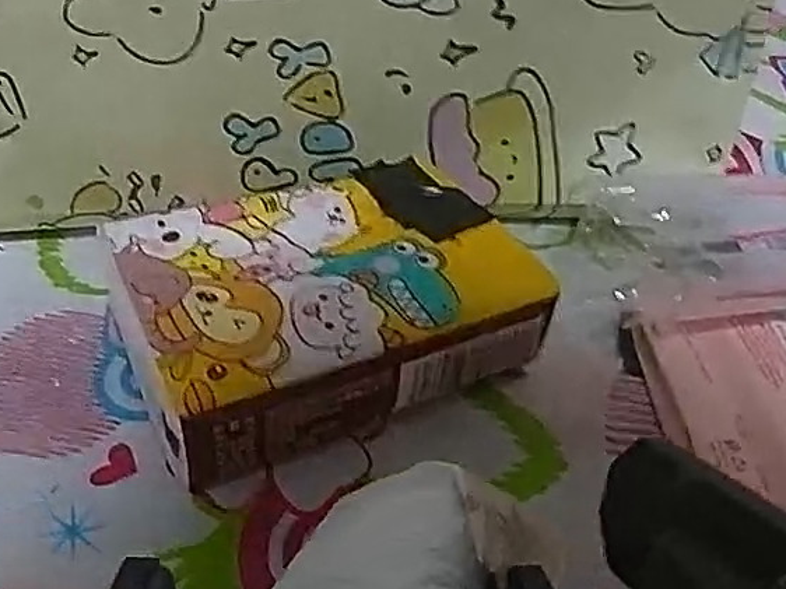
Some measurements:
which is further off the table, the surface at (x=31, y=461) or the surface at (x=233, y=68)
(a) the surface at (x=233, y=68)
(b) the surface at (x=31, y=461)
a
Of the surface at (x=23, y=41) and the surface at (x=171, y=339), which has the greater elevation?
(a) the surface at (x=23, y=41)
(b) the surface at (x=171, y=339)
a
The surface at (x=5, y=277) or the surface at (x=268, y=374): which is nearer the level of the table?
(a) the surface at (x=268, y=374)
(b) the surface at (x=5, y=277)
b
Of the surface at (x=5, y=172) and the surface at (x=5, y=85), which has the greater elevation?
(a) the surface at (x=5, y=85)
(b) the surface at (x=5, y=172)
a
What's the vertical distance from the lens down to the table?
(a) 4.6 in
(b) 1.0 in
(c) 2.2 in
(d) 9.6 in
a
